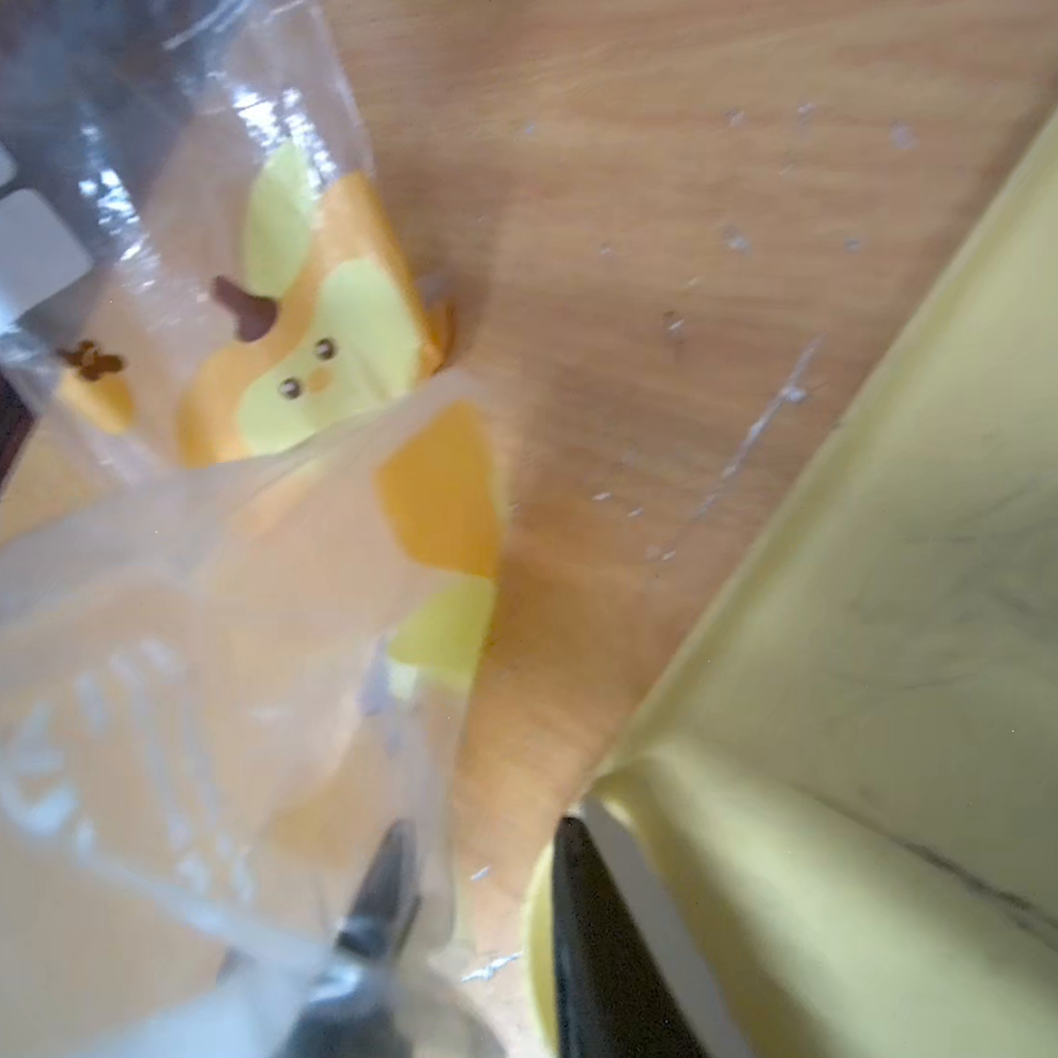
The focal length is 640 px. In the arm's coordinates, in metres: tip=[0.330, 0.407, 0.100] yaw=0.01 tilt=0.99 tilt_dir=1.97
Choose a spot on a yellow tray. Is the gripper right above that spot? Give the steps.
Yellow tray: pixel (961, 674)
Spot straight below the gripper: (647, 830)
Error right in the picture: about 0.074 m
Error up in the picture: about 0.030 m
Picture right, in the arm's axes = (cos(yaw), sin(yaw)) = (cos(0.01), sin(0.01)) = (1.000, 0.010)
Picture up, in the arm's axes = (-sin(yaw), cos(yaw)) = (-0.010, 1.000)
Move = error right * picture right + error up * picture up = 0.074 * (1.000, 0.010) + 0.030 * (-0.010, 1.000) = (0.074, 0.031) m
Goal = tip + move = (0.330, 0.407) + (0.074, 0.031) = (0.404, 0.438) m
Length of the move = sqrt(0.074^2 + 0.031^2) = 0.080 m
Lined up (within 0.02 m)? 0.080 >= 0.02, so no
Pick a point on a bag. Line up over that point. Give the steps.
Bag: pixel (43, 121)
Spot straight below the gripper: (647, 830)
Error right in the picture: about -0.137 m
Error up in the picture: about 0.190 m
Picture right, in the arm's axes = (cos(yaw), sin(yaw)) = (cos(0.01), sin(0.01)) = (1.000, 0.010)
Picture up, in the arm's axes = (-sin(yaw), cos(yaw)) = (-0.010, 1.000)
Move = error right * picture right + error up * picture up = -0.137 * (1.000, 0.010) + 0.190 * (-0.010, 1.000) = (-0.139, 0.189) m
Goal = tip + move = (0.330, 0.407) + (-0.139, 0.189) = (0.191, 0.596) m
Length of the move = sqrt((-0.139)^2 + 0.189^2) = 0.235 m
Lined up to begin with (within 0.02 m)? 0.235 >= 0.02, so no
